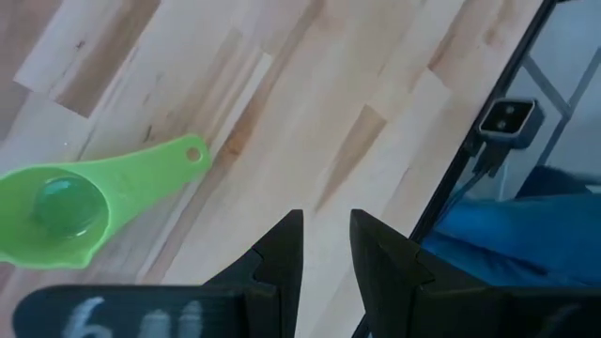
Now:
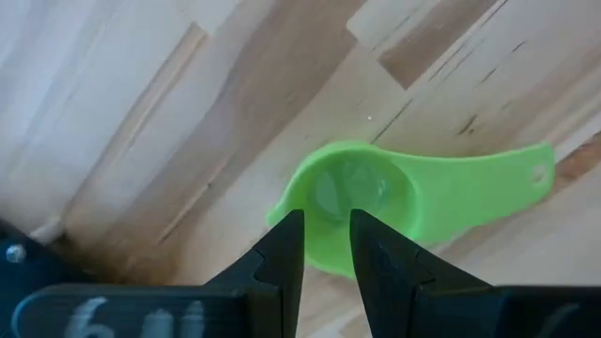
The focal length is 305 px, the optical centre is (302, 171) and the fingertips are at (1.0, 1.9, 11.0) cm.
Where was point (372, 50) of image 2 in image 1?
[48, 93]
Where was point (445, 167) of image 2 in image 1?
[115, 164]
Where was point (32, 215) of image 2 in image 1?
out of view
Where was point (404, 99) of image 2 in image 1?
[89, 124]
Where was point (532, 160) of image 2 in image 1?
[184, 148]
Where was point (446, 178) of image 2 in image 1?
[118, 174]
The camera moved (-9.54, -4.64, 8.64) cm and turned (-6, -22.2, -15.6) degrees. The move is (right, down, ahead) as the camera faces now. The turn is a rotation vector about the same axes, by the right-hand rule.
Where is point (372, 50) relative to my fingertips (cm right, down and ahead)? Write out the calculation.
In image 1: (48, 93)
Lens distortion: small
Without the rotation = (48, 93) rotated by (6, 22.2, 15.6) degrees = (226, 34)
Shift in x = 226 - 372 = -146 px
Pixels from centre = 226 - 302 = -76 px
Depth = (focal length * move right - pixels from centre * move ahead) / shift = (305 * (-9.54) - (-76) * 8.64) / (-146) = (-2909.7 - (-656.64)) / (-146) = -2253.06 / (-146) = 15.4 cm
Right of the camera = (x - centre x) * depth / focal length = (372 - 302) * 15.4 / 305 = 3.5 cm
Down from the camera = (y - centre y) * depth / focal length = (50 - 171) * 15.4 / 305 = -6.1 cm
Offset = (right, down, depth) - fingertips = (3.5, -6.1, 15.4) - (1.0, 1.9, 11.0) = (2.5, -8.0, 4.4) cm
Would the fingertips close on that exact spot? no
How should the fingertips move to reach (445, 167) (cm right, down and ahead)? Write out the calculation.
In image 1: (115, 164)
Lens distortion: small
Without the rotation = (115, 164) rotated by (6, 22.2, 15.6) degrees = (261, 106)
Shift in x = 261 - 445 = -184 px
Pixels from centre = 261 - 302 = -41 px
Depth = (focal length * move right - pixels from centre * move ahead) / shift = (305 * (-9.54) - (-41) * 8.64) / (-184) = (-2909.7 - (-354.24)) / (-184) = -2555.46 / (-184) = 13.9 cm
Right of the camera = (x - centre x) * depth / focal length = (445 - 302) * 13.9 / 305 = 6.5 cm
Down from the camera = (y - centre y) * depth / focal length = (167 - 171) * 13.9 / 305 = -0.2 cm
Offset = (right, down, depth) - fingertips = (6.5, -0.2, 13.9) - (1.0, 1.9, 11.0) = (5.5, -2.1, 2.9) cm
Would the fingertips close on that exact spot? no
